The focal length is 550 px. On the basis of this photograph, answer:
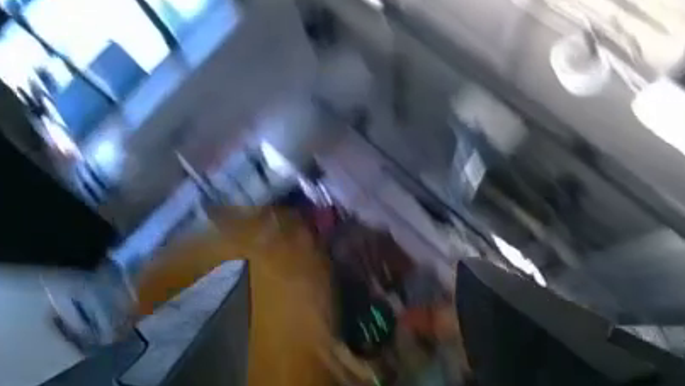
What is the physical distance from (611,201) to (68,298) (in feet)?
12.464

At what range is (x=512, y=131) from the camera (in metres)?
4.432

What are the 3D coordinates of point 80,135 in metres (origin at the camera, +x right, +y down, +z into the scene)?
(-2.465, -0.545, 5.039)

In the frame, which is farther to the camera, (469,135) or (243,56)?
(243,56)

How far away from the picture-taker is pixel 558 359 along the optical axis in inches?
2.87

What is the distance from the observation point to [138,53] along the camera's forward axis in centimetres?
481.9

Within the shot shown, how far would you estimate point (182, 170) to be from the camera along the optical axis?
18.758 feet

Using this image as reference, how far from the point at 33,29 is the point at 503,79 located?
3631 mm

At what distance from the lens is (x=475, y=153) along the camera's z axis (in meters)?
4.959

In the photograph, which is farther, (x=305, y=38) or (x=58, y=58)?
(x=305, y=38)

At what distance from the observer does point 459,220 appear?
5128 mm

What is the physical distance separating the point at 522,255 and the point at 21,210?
16.956 feet

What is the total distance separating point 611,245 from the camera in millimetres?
4648

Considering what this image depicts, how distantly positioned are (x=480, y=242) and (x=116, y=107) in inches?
141.09

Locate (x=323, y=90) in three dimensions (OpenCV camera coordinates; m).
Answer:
(-0.205, -1.078, 5.816)

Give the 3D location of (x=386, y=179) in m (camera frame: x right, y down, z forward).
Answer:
(0.416, -0.133, 5.346)

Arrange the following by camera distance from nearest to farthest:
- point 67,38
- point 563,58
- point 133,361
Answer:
point 133,361 < point 563,58 < point 67,38

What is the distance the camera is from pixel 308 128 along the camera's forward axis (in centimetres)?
586.4

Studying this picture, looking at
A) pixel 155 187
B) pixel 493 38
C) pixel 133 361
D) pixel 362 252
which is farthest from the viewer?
pixel 155 187

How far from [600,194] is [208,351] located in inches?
181.06

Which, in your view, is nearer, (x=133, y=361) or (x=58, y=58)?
(x=133, y=361)

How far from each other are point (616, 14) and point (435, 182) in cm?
255.9

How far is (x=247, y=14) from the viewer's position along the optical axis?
16.825 feet
